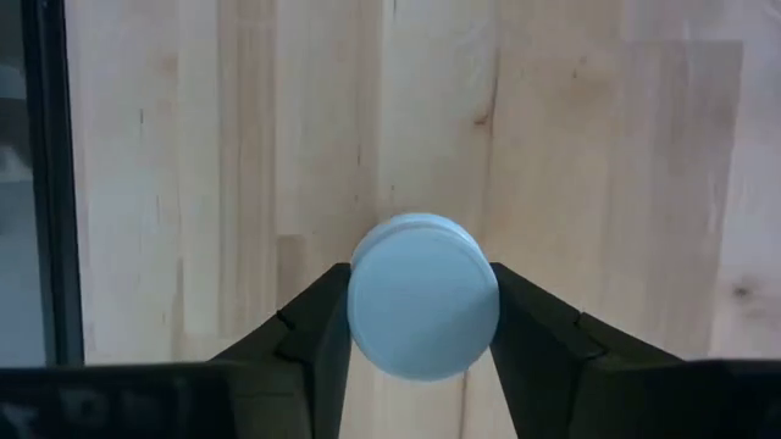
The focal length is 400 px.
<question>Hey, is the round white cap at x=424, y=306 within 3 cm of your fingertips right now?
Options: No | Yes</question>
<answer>Yes</answer>
